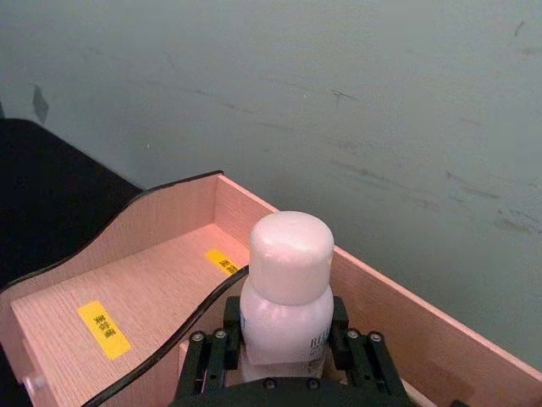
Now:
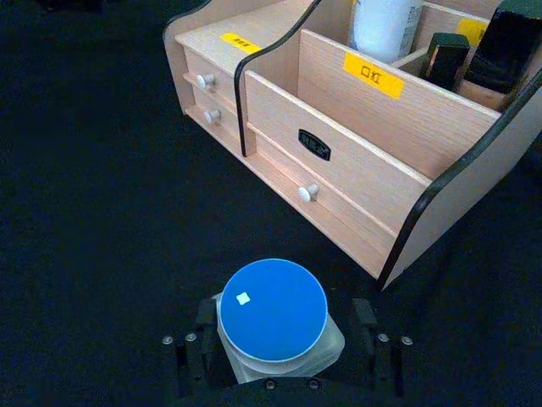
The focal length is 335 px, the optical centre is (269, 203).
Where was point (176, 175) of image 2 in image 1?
out of view
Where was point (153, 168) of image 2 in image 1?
out of view
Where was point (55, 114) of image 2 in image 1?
out of view
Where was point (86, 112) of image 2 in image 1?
out of view
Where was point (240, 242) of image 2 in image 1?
out of view
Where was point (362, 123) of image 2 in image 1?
out of view
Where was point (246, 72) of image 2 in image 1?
out of view
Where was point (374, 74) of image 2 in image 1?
out of view
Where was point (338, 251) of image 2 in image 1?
out of view
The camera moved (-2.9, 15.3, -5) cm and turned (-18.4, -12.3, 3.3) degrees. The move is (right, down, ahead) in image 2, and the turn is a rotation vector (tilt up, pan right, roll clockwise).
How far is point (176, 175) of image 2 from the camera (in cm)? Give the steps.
Match in image 1: out of view, so can't triangulate
Depth by eye ≈ 31.0 cm
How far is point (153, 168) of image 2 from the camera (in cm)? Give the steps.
Match in image 1: out of view, so can't triangulate
Depth by eye ≈ 31.7 cm
